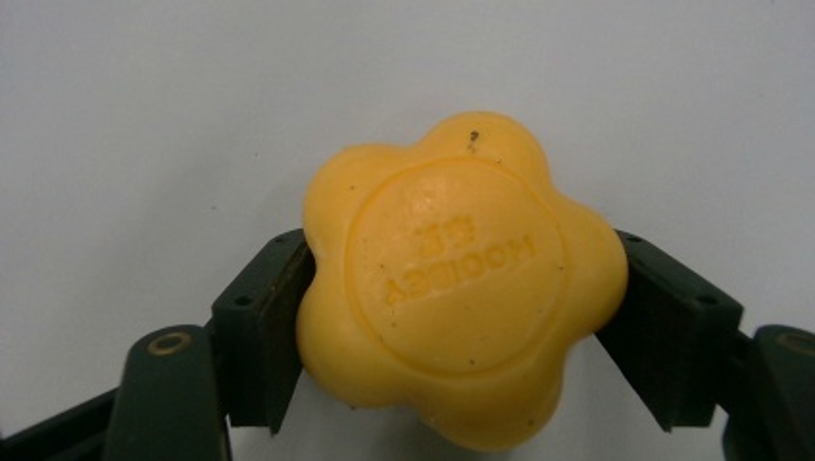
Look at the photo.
[INFO] required jaw opening for the yellow flower-shaped soap at column 471, row 275: 5.2 centimetres
